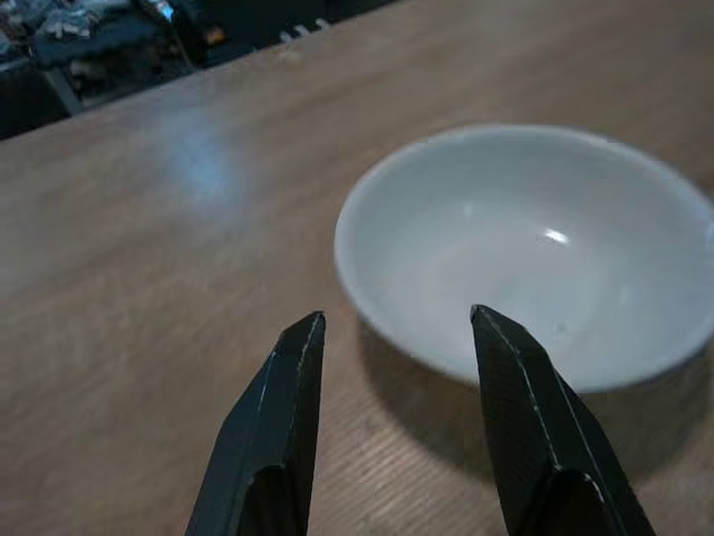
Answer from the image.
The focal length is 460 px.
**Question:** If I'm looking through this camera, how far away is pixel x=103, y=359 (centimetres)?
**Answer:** 21.4 centimetres

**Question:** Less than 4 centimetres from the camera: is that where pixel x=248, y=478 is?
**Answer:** no

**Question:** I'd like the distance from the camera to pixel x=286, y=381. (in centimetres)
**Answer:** 7.7 centimetres

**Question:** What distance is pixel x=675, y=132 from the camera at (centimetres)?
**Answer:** 27.9 centimetres

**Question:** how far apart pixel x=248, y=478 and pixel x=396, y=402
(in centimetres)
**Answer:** 12.6 centimetres

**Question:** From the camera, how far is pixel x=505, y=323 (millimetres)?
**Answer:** 95 millimetres

